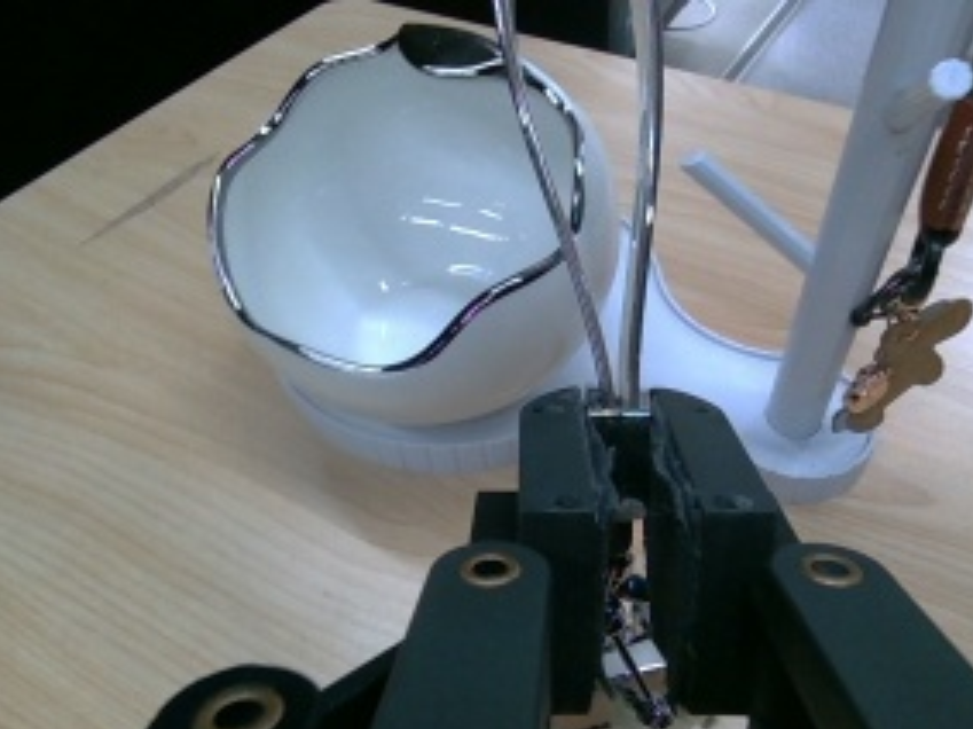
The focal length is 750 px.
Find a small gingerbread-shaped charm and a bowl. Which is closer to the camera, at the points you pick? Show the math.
Small gingerbread-shaped charm: at (909, 366), depth: about 23.5 cm
Bowl: at (393, 269), depth: about 29.9 cm
Depths: 23.5 < 29.9
Closer to the camera: small gingerbread-shaped charm
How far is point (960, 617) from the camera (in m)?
0.23
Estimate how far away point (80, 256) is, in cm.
36.3
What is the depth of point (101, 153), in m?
0.42
